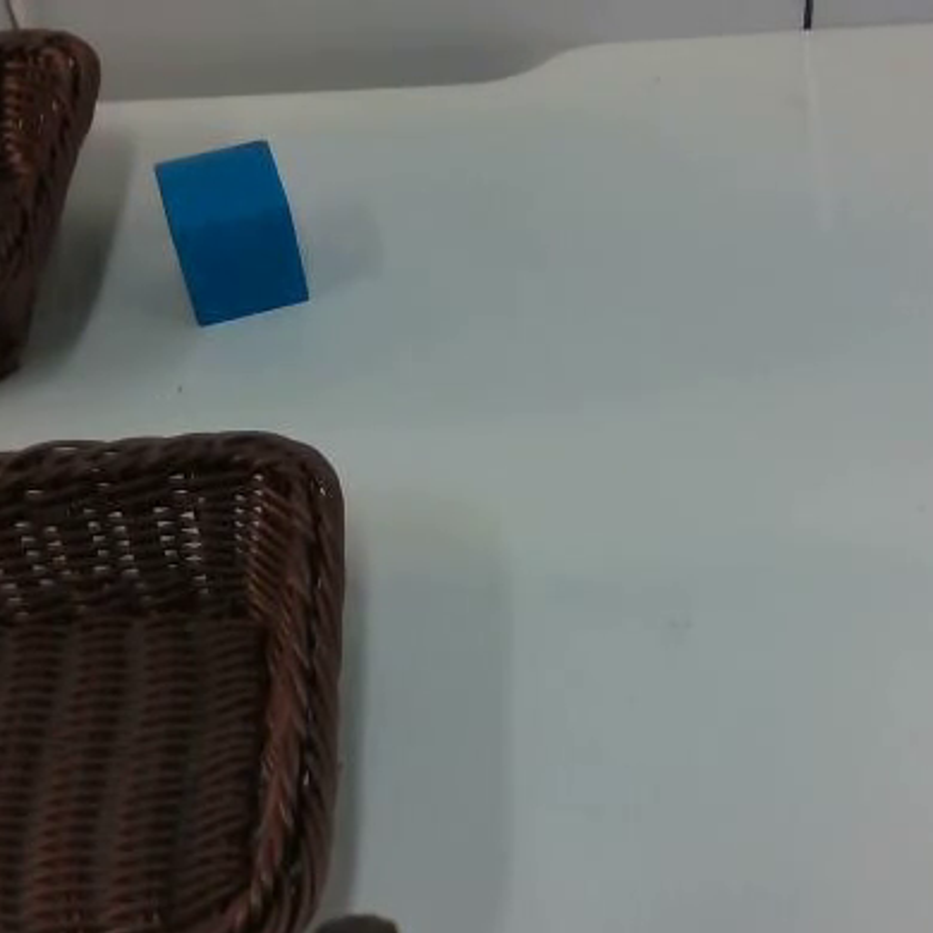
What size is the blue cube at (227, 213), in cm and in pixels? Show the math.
True size ≈ 6.6 cm
Endpoints: (212, 152), (252, 312)
Size in pixels = √((252 - 212)² + (312 - 152)²) = 165 px
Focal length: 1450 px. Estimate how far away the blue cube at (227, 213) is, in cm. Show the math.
Depth = focal length · true size / size in pixels = 1450 · 6.6 / 165 = 58.0 cm
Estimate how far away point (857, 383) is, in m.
0.56
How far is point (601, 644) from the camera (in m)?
0.49
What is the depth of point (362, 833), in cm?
45.3
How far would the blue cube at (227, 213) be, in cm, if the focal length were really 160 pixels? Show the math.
Depth = focal length · true size / size in pixels = 160 · 6.6 / 165 = 6.4 cm
